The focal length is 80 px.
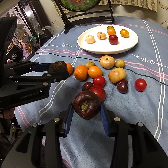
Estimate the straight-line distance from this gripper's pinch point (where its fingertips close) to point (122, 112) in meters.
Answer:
0.09

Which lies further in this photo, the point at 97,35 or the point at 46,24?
the point at 46,24

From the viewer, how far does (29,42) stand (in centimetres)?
137.3

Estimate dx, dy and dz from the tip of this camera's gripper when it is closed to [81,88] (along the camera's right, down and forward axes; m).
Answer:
(-0.012, -0.026, 0.094)

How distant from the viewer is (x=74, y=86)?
0.23 metres

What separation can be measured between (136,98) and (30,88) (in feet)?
0.67

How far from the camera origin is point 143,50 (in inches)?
8.27

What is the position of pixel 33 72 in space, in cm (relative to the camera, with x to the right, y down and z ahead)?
(-27.3, -6.4, 36.3)

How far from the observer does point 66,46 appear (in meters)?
0.36

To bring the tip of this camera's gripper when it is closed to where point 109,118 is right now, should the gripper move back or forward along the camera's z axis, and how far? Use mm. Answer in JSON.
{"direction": "back", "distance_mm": 50}

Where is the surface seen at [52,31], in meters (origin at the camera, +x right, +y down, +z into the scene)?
(-0.508, -0.815, 0.979)

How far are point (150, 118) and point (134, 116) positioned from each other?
4.5 cm

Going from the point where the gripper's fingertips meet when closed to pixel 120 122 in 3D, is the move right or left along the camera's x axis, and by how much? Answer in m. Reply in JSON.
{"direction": "right", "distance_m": 0.030}

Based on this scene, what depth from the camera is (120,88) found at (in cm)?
17.1

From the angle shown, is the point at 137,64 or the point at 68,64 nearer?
the point at 137,64

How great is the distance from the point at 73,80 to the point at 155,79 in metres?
0.25

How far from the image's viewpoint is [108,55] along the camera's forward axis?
246 mm

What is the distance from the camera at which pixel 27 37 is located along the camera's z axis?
132.3 cm

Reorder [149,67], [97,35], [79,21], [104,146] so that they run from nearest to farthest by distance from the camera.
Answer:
[104,146] → [149,67] → [97,35] → [79,21]

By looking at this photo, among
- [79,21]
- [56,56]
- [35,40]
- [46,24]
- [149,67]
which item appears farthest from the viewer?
[35,40]

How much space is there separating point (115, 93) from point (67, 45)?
32.6 centimetres

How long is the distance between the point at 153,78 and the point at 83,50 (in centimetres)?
26.6

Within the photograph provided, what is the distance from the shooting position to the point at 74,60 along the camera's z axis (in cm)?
29.0

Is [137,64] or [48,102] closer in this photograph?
[137,64]

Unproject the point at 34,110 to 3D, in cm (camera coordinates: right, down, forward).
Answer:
(-17.9, 9.3, 23.4)

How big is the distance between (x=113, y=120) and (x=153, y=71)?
0.21 metres

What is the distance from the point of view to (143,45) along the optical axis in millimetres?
220
